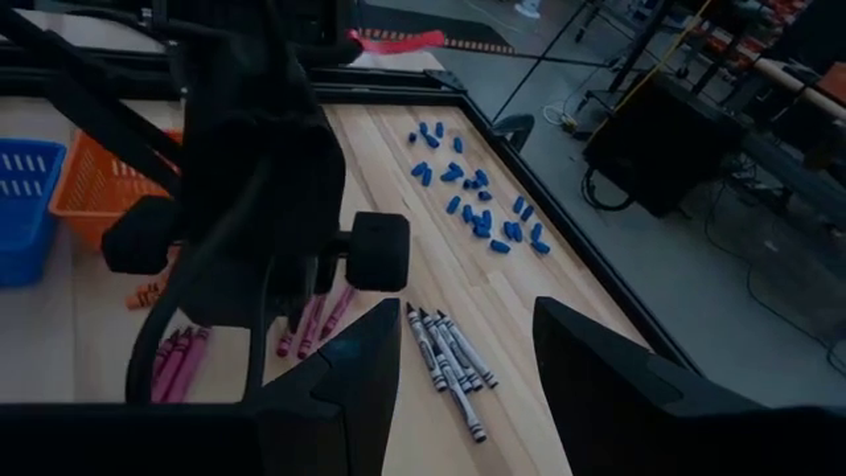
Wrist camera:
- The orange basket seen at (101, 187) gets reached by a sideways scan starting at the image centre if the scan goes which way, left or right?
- Left
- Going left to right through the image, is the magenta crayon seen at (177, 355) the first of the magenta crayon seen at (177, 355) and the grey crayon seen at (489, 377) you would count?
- Yes
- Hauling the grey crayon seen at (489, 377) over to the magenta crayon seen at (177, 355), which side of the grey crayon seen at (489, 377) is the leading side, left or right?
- Left
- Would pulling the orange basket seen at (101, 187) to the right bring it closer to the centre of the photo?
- Yes
